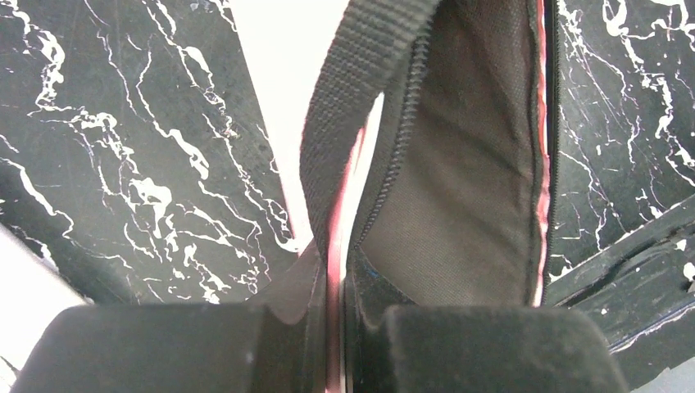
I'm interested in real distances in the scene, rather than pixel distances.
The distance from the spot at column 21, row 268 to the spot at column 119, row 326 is 38.0 cm.
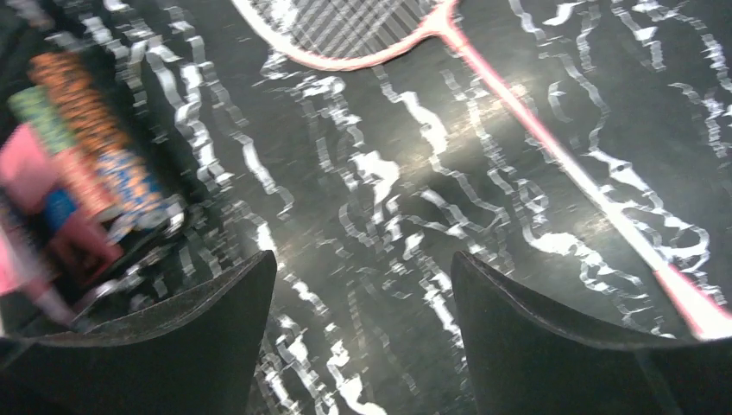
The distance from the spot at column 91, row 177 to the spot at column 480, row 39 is 35.5 cm.
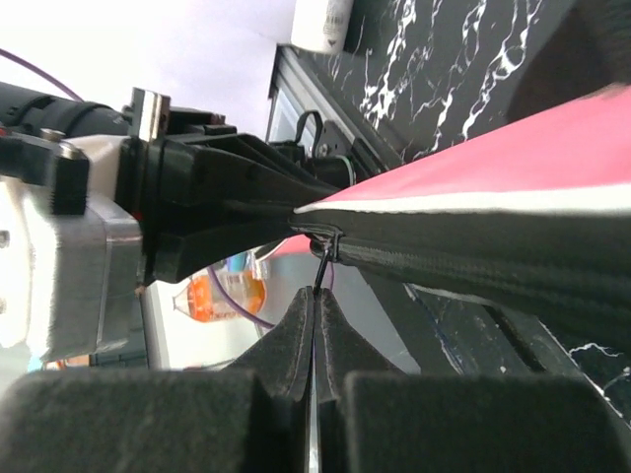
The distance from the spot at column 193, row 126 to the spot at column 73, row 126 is 5.1 cm.
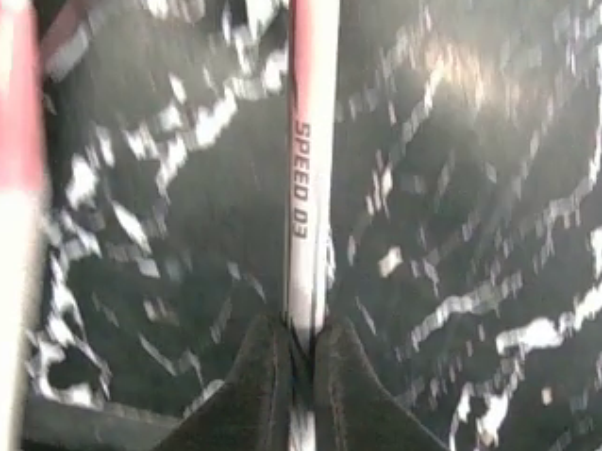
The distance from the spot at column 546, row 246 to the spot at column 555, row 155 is 3.3 cm.
